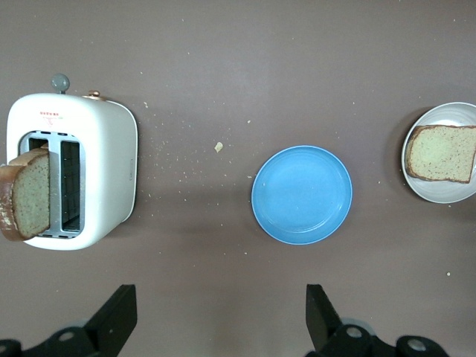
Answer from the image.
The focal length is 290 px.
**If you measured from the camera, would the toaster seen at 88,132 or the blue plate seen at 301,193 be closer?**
The toaster.

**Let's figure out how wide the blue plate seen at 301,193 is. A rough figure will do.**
20 cm.

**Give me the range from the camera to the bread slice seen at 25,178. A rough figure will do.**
35 cm.

